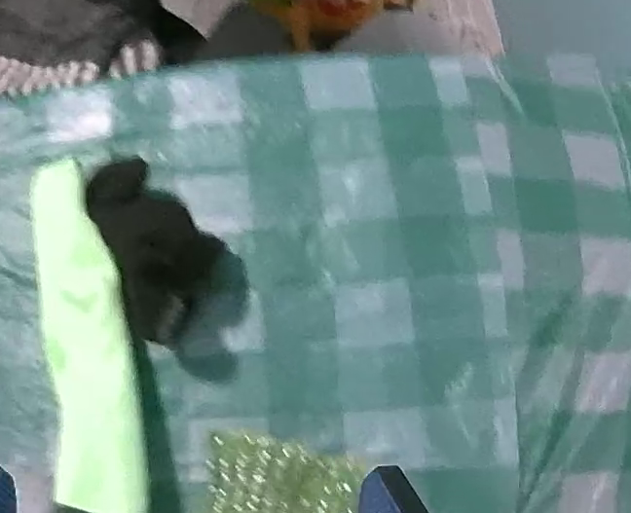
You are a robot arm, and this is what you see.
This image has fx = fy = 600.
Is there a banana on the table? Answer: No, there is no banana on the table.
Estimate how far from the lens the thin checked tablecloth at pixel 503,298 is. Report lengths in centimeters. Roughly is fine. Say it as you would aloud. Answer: Twenty-eight centimetres.
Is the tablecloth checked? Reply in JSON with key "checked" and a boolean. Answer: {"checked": true}
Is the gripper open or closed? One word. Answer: Open
